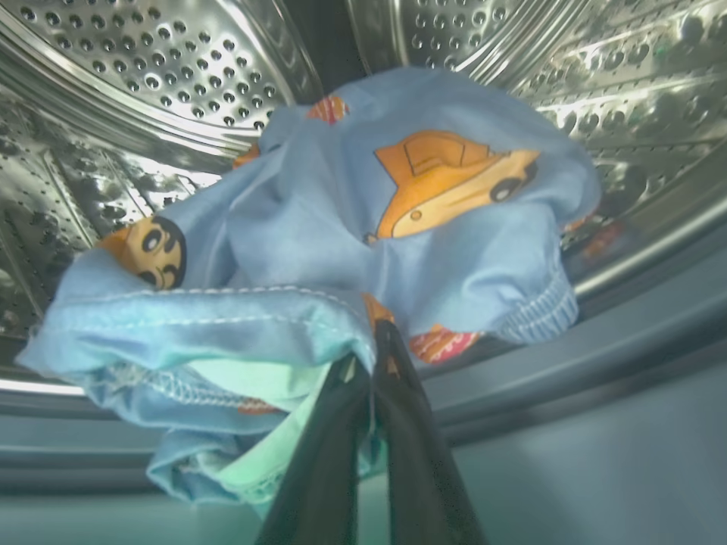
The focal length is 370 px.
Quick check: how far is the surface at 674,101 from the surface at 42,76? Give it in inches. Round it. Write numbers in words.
seventeen inches
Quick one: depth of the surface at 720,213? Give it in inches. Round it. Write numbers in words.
three inches
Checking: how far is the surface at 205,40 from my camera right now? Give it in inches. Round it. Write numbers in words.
eleven inches
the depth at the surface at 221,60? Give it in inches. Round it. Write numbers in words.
twelve inches
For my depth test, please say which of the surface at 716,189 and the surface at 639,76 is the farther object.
the surface at 639,76
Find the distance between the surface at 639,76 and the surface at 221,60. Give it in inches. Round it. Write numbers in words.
twelve inches
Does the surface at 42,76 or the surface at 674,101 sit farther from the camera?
the surface at 42,76
